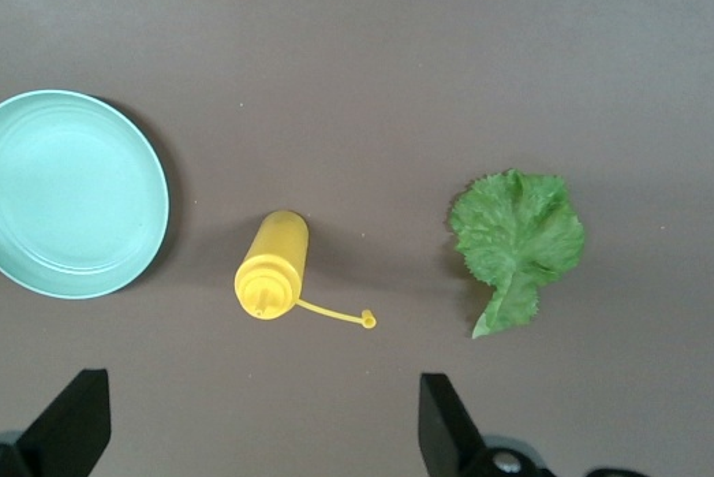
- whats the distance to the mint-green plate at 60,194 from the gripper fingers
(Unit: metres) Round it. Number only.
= 0.41
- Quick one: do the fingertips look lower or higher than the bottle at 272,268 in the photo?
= lower
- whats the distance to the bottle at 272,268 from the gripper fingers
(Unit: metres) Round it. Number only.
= 0.20
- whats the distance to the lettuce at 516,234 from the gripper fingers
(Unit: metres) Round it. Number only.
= 0.39
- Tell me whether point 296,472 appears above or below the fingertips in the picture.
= below
